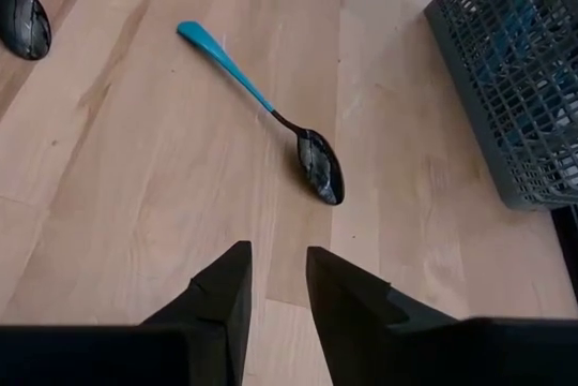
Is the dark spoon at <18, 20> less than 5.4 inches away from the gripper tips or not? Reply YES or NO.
NO.
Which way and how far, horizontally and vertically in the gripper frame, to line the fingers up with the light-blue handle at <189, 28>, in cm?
Move the gripper 6.0 centimetres to the left and 8.4 centimetres up.
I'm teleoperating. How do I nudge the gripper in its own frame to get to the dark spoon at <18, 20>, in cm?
Measured from the fingertips in the tool frame, the dark spoon at <18, 20> lies 16.0 centimetres to the left, 8.3 centimetres up and 15.2 centimetres forward.
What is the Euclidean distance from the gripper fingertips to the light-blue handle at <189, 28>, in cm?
The light-blue handle at <189, 28> is 24.3 centimetres away.
